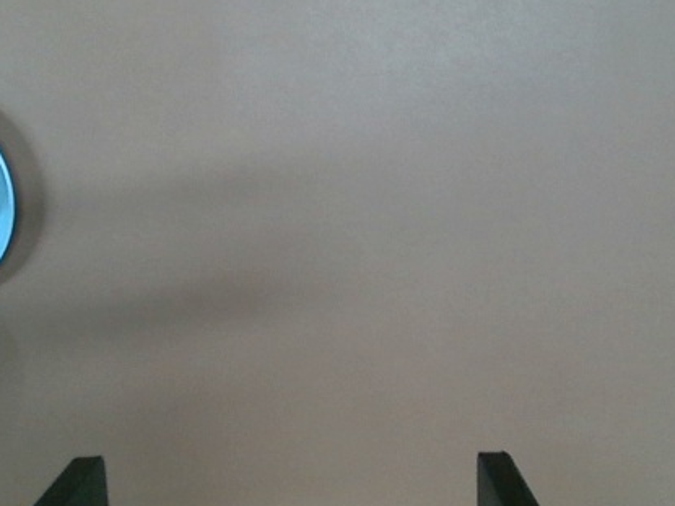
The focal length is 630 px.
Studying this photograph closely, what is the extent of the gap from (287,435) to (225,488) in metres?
0.09

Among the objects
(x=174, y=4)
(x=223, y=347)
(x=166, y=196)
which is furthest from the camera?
(x=223, y=347)

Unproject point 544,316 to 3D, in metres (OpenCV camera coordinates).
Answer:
(0.202, 0.062, 0.616)

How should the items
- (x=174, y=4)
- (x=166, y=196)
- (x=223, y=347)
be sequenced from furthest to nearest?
(x=223, y=347)
(x=166, y=196)
(x=174, y=4)

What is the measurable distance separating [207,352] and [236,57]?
0.28m

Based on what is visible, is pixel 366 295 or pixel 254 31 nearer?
pixel 254 31

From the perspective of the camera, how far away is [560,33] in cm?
54.8

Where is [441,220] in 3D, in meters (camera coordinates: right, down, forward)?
(0.097, -0.031, 0.590)

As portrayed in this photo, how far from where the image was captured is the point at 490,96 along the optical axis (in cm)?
56.1

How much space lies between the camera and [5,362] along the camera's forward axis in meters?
0.62

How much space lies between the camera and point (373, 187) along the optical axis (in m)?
0.58

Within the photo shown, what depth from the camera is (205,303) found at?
0.61 m

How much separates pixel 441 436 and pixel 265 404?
0.18 m

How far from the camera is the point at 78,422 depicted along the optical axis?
636mm

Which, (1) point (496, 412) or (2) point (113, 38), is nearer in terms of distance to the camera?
(2) point (113, 38)

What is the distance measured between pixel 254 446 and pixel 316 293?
176 mm

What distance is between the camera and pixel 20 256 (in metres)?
0.59

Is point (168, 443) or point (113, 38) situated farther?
point (168, 443)

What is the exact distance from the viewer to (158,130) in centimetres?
56.4

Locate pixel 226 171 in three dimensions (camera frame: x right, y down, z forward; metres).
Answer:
(-0.101, -0.075, 0.574)

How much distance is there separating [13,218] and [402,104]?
14.48 inches

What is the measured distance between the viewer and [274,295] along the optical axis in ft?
1.99

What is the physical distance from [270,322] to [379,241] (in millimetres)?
132
